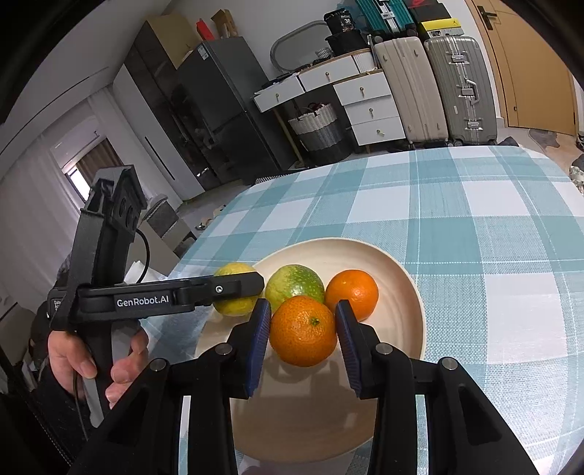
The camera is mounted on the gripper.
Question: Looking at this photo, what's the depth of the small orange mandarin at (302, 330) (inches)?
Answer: The camera is separated from the small orange mandarin at (302, 330) by 3.9in.

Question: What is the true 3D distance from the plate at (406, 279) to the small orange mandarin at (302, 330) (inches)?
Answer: The plate at (406, 279) and the small orange mandarin at (302, 330) sit about 3.4in from each other.

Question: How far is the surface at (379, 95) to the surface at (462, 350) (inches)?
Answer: As the crow flies, the surface at (379, 95) to the surface at (462, 350) is 56.2in.

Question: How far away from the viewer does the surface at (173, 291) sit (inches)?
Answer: Along the camera's viewing axis, the surface at (173, 291) is 4.4in out.

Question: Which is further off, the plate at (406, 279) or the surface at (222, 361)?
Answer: When the plate at (406, 279) and the surface at (222, 361) are compared by camera distance, the farther is the plate at (406, 279).

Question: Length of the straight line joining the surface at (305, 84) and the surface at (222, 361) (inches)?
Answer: The distance from the surface at (305, 84) to the surface at (222, 361) is 62.0in.

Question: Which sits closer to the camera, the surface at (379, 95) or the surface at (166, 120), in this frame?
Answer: In this photo, of the surface at (379, 95) and the surface at (166, 120), the one closer to the camera is the surface at (379, 95).

